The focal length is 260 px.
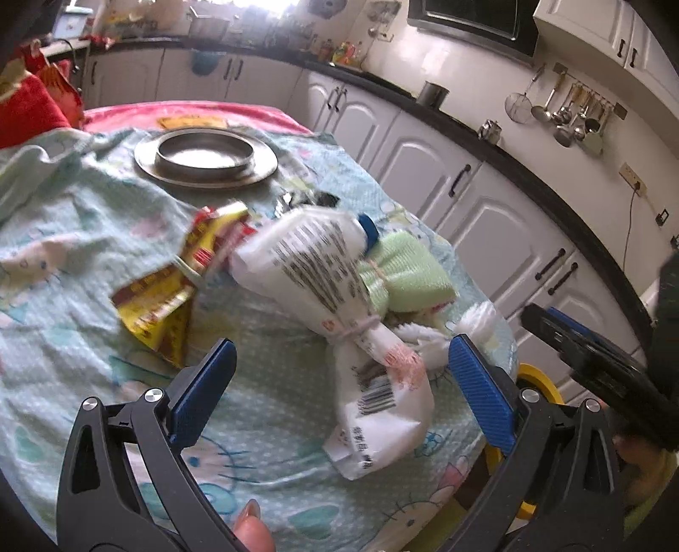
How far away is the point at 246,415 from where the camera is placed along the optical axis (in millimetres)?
128

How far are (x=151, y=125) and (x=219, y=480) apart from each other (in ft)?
1.700

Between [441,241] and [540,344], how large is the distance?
1.956ft

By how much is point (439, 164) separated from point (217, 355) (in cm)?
89.8

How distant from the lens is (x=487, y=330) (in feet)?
0.732

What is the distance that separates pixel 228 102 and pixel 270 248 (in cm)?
147.1

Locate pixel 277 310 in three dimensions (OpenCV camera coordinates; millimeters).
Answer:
(-46, 29, 189)

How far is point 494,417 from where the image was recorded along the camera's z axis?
68 millimetres

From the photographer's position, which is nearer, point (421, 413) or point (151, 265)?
point (421, 413)

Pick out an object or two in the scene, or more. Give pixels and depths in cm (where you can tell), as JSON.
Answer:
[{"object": "yellow-red wrapper", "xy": [166, 297], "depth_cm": 13.0}, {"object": "white printed bag", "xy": [323, 271], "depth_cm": 13.5}, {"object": "light blue cartoon-print cloth", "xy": [77, 263]}]

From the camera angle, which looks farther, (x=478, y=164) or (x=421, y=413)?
(x=478, y=164)

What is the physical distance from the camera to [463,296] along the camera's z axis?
312mm

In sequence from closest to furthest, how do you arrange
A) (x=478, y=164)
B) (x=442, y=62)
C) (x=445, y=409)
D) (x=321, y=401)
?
(x=321, y=401), (x=445, y=409), (x=478, y=164), (x=442, y=62)

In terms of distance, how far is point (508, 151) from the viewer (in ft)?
3.313

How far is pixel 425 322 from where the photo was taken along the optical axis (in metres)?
0.236

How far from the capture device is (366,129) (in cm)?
99.8

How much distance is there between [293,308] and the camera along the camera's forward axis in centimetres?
13.9

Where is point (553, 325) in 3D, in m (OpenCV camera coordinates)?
(0.139, 0.036, 0.125)
